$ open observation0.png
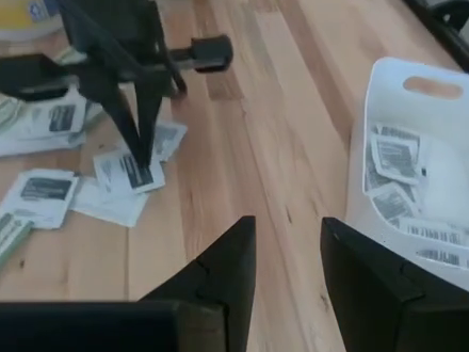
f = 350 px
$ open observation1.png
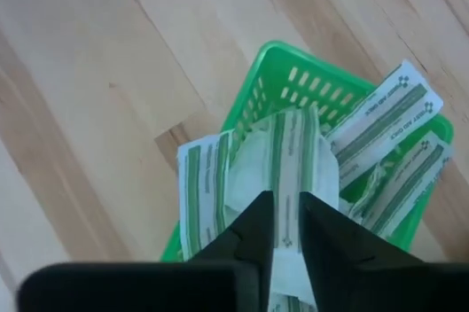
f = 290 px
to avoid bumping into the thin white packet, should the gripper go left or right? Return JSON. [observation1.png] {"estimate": "left"}
